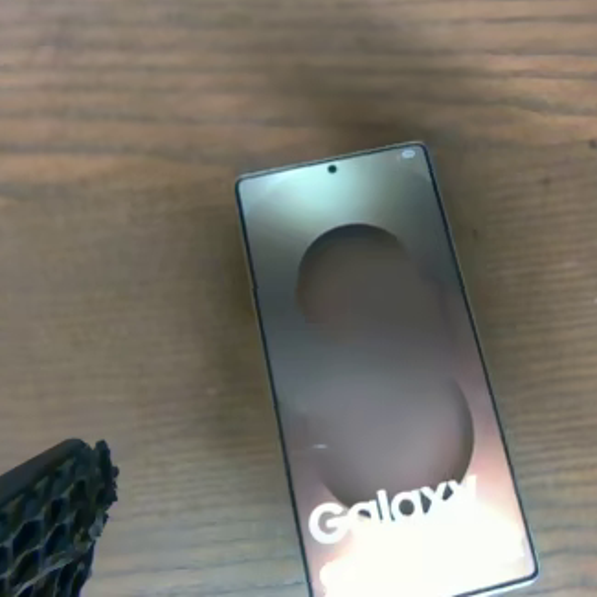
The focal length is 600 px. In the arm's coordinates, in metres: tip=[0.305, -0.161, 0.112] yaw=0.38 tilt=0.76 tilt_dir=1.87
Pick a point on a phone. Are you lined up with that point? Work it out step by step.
Phone: pixel (410, 517)
Where the gripper would land, going straight down: (343, 464)
Offset right in the picture: about 0.022 m
Offset up in the picture: about -0.017 m
Picture right, in the arm's axes = (cos(yaw), sin(yaw)) = (cos(0.38), sin(0.38)) = (0.929, 0.371)
Picture up, in the arm's axes = (-sin(yaw), cos(yaw)) = (-0.371, 0.929)
Move = offset right * picture right + offset up * picture up = 0.022 * (0.929, 0.371) + (-0.017) * (-0.371, 0.929) = (0.027, -0.008) m
Goal = tip + move = (0.305, -0.161) + (0.027, -0.008) = (0.332, -0.169) m
Length of the move = sqrt(0.027^2 + (-0.008)^2) = 0.028 m
Lined up (within 0.02 m)? 0.028 >= 0.02, so no
